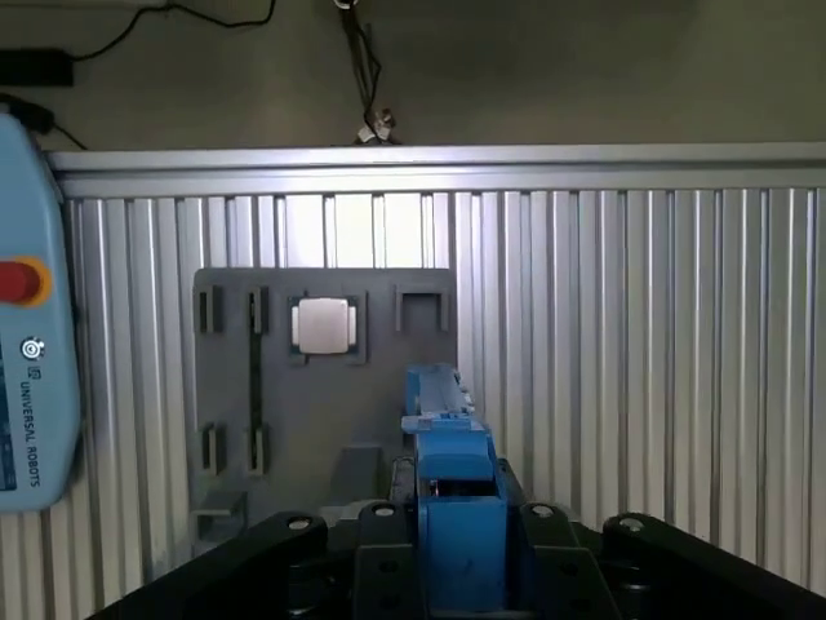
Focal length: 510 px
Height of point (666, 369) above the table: 0 cm
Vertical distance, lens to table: 41 cm
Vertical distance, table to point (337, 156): 0 cm
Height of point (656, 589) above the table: 32 cm
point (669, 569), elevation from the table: 32 cm
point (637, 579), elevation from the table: 32 cm
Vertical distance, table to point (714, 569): 33 cm
